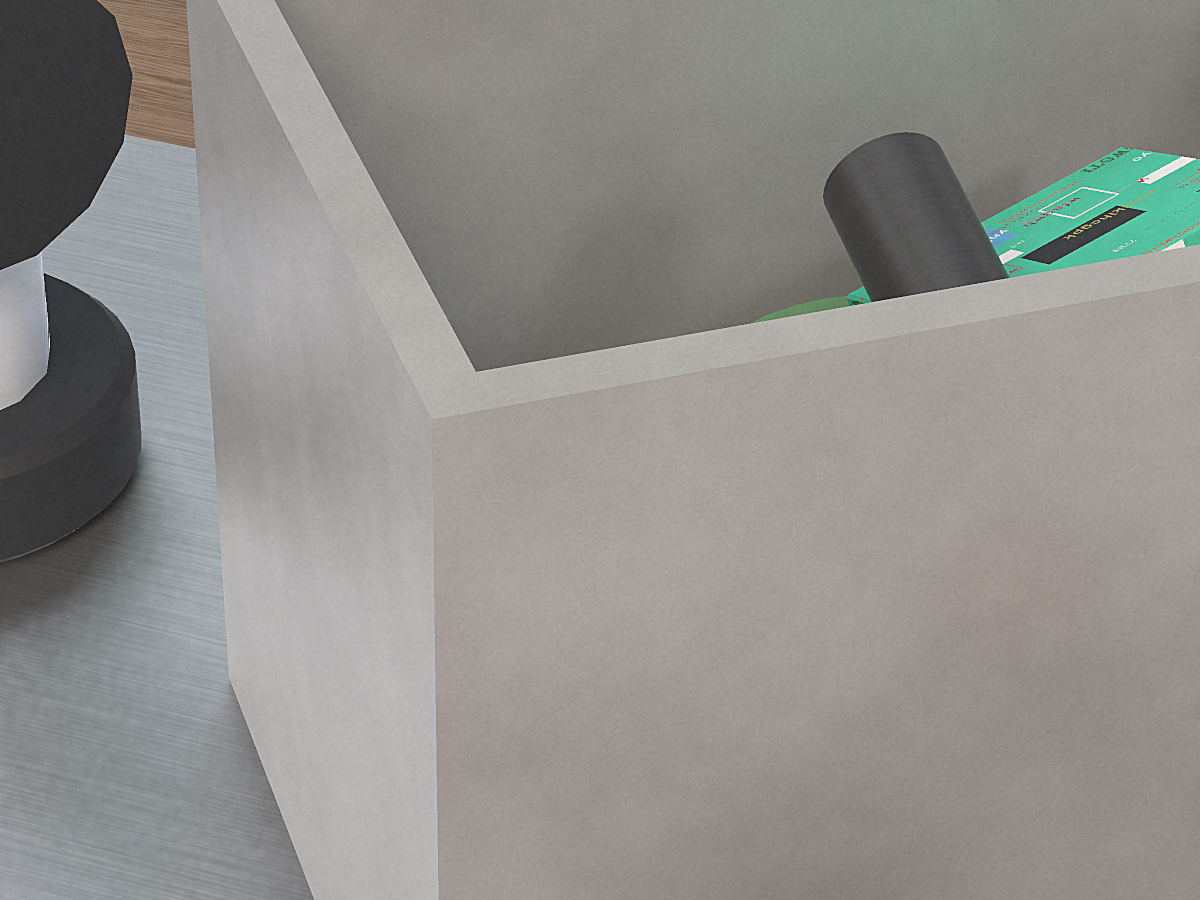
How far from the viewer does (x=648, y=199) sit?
80.3 cm

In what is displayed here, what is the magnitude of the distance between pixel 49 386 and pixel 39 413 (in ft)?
0.043

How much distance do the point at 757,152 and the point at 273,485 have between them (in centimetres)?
15.3

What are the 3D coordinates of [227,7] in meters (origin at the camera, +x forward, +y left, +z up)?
(0.704, 0.081, 0.096)

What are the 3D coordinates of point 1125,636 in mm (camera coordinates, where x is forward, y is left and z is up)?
(672, -109, -39)

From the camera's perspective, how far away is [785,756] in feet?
2.162

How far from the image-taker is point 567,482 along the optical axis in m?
0.599

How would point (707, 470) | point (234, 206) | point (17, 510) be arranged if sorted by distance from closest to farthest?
point (707, 470), point (234, 206), point (17, 510)

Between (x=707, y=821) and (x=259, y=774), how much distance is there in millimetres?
201

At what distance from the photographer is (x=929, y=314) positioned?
0.611 m

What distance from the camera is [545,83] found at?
77.4cm

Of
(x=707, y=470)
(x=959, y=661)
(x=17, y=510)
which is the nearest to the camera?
(x=707, y=470)

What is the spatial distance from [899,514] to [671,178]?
0.632 ft

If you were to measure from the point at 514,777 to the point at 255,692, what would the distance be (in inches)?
7.86

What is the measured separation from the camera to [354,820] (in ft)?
2.372

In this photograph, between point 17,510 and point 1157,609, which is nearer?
point 1157,609

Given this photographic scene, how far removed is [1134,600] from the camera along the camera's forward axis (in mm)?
667

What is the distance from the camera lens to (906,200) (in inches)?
27.77

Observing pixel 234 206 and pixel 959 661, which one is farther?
pixel 234 206

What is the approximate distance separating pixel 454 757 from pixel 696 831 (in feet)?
0.202

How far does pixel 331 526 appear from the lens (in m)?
0.688

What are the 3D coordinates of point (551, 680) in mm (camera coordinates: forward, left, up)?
(626, 9, -45)
